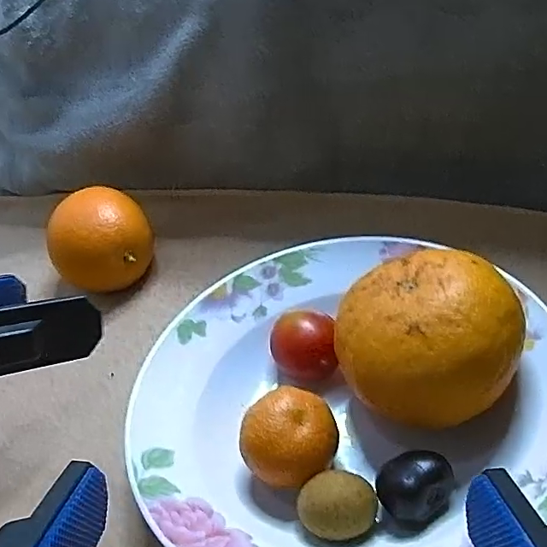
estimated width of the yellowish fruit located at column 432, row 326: 3 inches
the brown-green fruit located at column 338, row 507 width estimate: 1 inch
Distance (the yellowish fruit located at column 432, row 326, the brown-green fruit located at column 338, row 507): 3 inches
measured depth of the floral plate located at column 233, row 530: 7 inches
